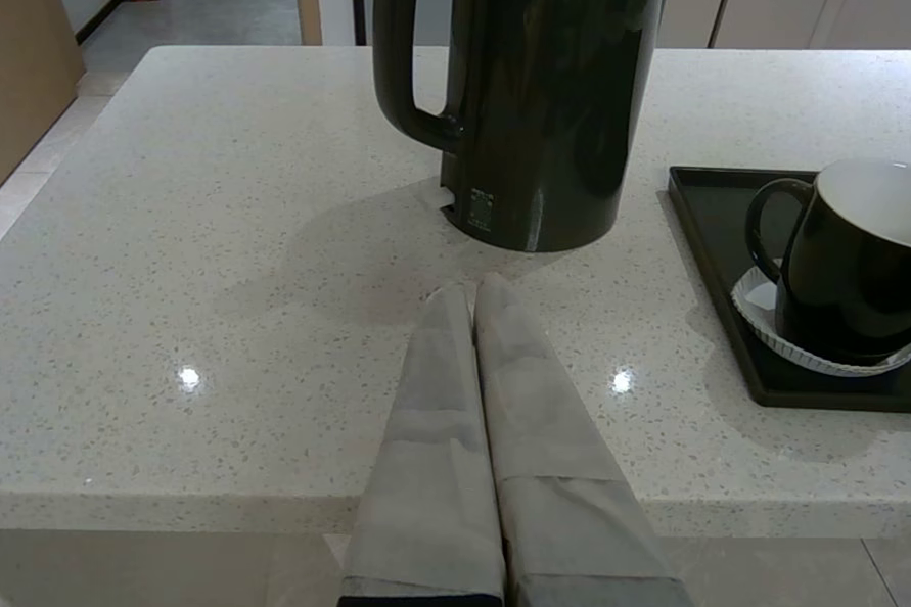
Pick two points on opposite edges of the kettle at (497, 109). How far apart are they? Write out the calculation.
Real size ≈ 17.2 cm
Edge pixels: (379, 109), (640, 109)
Apparent size = 640 − 379 = 261 px
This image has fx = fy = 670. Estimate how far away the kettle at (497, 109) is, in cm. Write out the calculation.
Distance = focal length × real size / apparent size = 670 × 17.2 / 261 = 44.2 cm
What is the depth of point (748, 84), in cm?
71.1
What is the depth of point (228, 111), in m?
0.653
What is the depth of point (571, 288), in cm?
45.8
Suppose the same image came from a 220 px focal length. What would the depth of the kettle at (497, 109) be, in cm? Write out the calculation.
Distance = focal length × real size / apparent size = 220 × 17.2 / 261 = 14.5 cm
